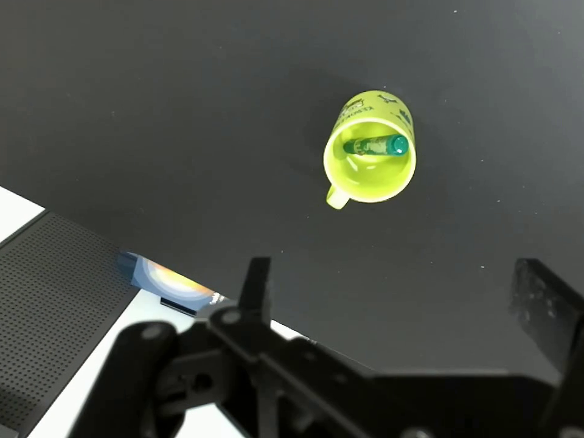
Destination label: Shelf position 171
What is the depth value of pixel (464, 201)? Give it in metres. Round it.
0.52

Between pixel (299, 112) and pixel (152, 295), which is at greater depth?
pixel (152, 295)

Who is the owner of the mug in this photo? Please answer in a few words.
The photo cannot show that.

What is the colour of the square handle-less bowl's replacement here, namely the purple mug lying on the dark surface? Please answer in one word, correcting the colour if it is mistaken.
Yellow-green

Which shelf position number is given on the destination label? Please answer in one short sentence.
The shelf position given is 171.

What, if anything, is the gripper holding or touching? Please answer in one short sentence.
The gripper does not appear to be holding anything.

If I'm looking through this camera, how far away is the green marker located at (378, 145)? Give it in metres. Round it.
0.41

